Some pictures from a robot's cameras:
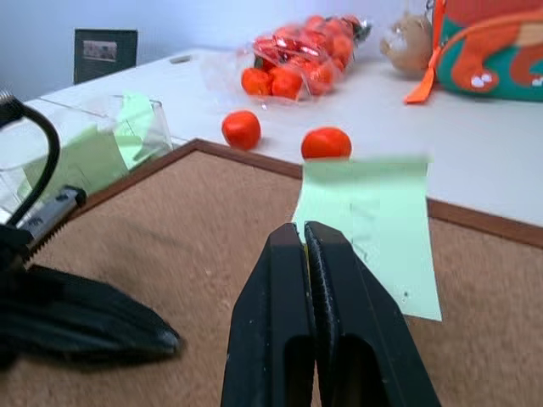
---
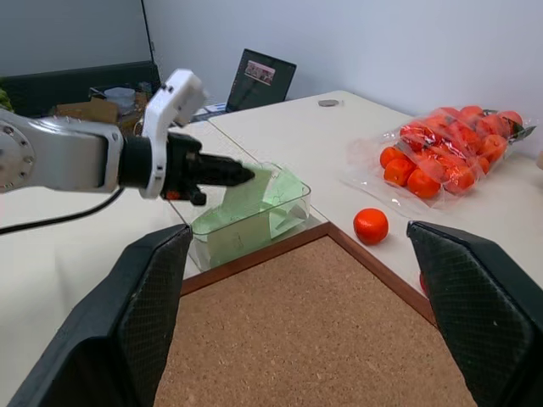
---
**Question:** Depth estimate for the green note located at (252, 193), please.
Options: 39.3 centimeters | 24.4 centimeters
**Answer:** 39.3 centimeters

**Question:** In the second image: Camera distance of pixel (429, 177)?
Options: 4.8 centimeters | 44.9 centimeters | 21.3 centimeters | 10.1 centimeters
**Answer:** 44.9 centimeters

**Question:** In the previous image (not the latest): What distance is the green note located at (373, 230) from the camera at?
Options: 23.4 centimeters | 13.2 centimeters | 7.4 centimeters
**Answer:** 13.2 centimeters

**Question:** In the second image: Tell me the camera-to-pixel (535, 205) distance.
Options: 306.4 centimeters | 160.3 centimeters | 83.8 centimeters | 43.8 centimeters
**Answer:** 43.8 centimeters

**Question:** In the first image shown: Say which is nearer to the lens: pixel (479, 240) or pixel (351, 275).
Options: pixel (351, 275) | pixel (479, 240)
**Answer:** pixel (351, 275)

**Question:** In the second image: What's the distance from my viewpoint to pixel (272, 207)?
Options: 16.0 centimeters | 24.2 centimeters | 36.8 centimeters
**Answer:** 36.8 centimeters

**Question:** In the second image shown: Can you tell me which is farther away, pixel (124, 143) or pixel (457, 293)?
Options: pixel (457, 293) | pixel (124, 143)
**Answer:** pixel (124, 143)

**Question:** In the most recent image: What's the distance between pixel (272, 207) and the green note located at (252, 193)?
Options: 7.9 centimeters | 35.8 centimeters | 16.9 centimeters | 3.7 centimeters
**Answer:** 3.7 centimeters

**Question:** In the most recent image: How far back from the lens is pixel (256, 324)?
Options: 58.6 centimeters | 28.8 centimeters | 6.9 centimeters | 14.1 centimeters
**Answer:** 28.8 centimeters

